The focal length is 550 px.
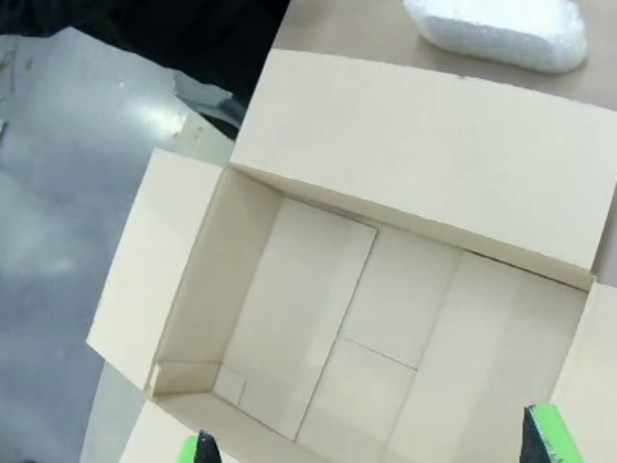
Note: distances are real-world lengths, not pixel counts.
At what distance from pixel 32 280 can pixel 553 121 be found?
242.8 cm

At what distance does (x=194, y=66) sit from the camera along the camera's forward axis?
0.884m

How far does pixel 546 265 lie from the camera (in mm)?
412

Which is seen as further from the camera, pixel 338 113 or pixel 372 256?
pixel 372 256

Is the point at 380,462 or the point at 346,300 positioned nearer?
the point at 380,462

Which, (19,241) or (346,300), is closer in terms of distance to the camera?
(346,300)

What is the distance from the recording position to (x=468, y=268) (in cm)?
49.7

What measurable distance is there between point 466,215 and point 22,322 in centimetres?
242.5

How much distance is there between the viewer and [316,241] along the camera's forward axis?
58.5 centimetres

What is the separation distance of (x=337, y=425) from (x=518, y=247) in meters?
0.263

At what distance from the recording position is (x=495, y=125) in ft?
1.331

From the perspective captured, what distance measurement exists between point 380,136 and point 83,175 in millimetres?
2099

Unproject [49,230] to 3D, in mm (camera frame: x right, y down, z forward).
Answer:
(-1172, -20, 2316)

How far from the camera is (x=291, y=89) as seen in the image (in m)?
0.508

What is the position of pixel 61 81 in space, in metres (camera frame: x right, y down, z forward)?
(-1.251, -0.776, 2.553)

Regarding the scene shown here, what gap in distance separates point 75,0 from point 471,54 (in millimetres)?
436

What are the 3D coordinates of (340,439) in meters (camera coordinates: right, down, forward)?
(0.031, 0.207, 0.523)

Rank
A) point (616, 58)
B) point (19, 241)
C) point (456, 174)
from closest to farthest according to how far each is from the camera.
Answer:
point (456, 174) < point (616, 58) < point (19, 241)

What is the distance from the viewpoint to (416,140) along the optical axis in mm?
437

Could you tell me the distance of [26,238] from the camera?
2.404m

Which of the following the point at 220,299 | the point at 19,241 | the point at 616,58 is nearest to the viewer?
the point at 616,58

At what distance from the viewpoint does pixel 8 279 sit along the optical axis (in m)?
2.425

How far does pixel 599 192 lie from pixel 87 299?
6.798 ft
